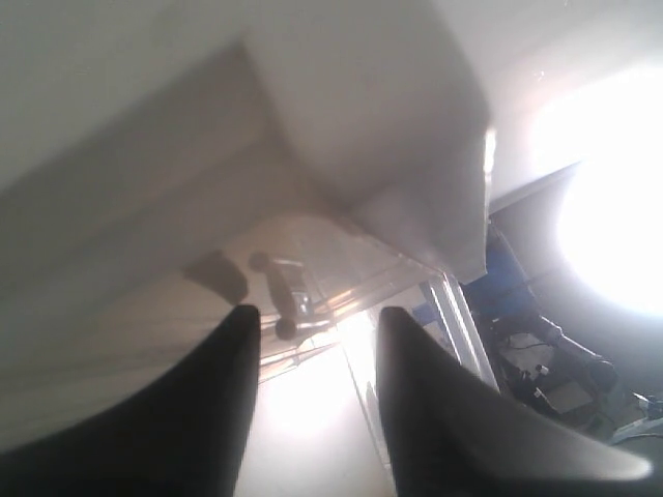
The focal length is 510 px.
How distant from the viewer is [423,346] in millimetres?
96

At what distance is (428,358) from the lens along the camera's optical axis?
0.299 ft

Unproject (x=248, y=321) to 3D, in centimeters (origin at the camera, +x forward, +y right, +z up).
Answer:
(10.7, -1.7, -2.0)

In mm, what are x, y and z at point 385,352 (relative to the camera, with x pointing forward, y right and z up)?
(114, 13, -28)

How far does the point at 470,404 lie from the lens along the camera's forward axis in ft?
0.25

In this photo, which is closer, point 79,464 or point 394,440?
point 79,464

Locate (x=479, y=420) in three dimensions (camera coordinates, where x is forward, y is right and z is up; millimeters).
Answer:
(70, 20, -26)

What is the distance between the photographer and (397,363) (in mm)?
103

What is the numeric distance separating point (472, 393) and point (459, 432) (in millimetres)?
13

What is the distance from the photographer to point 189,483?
6.1 centimetres

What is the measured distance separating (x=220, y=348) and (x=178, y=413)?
0.02 m

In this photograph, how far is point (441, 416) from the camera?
7.5 centimetres

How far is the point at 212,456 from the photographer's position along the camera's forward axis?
0.252 feet

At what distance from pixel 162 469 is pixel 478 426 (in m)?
0.04

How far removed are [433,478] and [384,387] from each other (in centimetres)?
3.8

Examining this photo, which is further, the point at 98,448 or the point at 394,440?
the point at 394,440

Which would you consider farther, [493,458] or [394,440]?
[394,440]

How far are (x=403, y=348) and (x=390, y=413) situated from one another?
0.065 ft

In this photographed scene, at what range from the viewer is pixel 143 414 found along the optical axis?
6.9cm

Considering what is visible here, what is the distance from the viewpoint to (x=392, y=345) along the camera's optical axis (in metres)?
0.11
